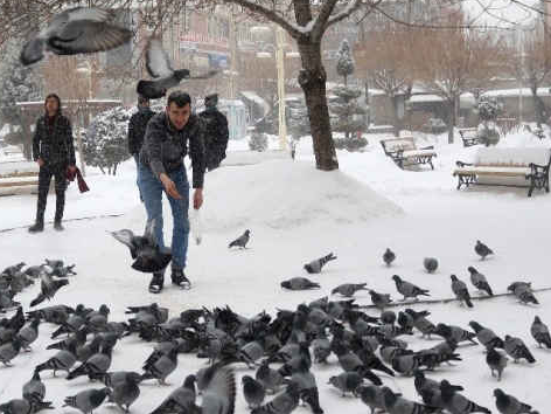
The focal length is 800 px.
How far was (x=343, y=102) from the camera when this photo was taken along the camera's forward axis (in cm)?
3630

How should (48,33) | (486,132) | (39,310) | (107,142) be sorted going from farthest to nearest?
1. (486,132)
2. (107,142)
3. (39,310)
4. (48,33)

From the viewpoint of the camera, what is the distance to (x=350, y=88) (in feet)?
115

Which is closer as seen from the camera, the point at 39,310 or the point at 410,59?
the point at 39,310

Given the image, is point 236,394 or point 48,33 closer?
point 236,394

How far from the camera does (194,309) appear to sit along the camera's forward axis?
254 inches

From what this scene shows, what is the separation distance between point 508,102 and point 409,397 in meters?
61.5

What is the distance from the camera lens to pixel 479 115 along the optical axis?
125 feet

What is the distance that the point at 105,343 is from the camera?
509 centimetres

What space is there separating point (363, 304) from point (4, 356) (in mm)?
3150

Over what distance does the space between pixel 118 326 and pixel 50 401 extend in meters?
1.34

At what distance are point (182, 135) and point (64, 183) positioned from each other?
4.58 metres

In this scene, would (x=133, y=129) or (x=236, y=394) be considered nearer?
(x=236, y=394)

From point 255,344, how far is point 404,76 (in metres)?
43.6

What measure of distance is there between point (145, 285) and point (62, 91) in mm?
27353

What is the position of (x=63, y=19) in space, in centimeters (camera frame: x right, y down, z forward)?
(-143, -127, 534)

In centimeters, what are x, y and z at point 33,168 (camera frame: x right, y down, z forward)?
(-634, -100, 2057)

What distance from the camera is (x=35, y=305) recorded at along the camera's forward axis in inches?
275

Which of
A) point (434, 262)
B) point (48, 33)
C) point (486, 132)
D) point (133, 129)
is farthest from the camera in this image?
point (486, 132)

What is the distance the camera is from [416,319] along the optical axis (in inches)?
226

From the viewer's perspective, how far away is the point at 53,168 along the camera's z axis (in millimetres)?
11054

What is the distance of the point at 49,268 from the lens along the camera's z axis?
8.66 m

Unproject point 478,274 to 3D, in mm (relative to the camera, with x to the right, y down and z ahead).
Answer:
(1772, 590, 7102)
